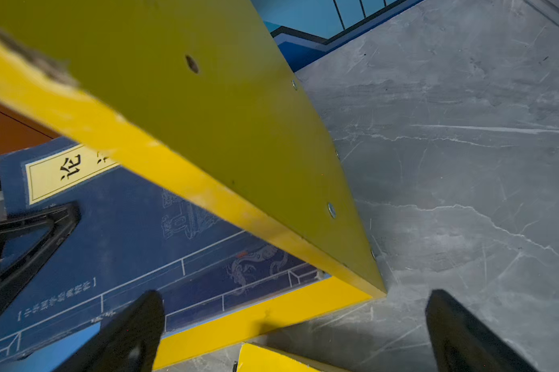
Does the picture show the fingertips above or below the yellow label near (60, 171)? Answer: Below.
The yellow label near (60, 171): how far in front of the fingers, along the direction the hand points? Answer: About 0.108 meters.
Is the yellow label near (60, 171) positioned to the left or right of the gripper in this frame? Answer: Left.
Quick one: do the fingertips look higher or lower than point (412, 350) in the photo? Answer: Higher.
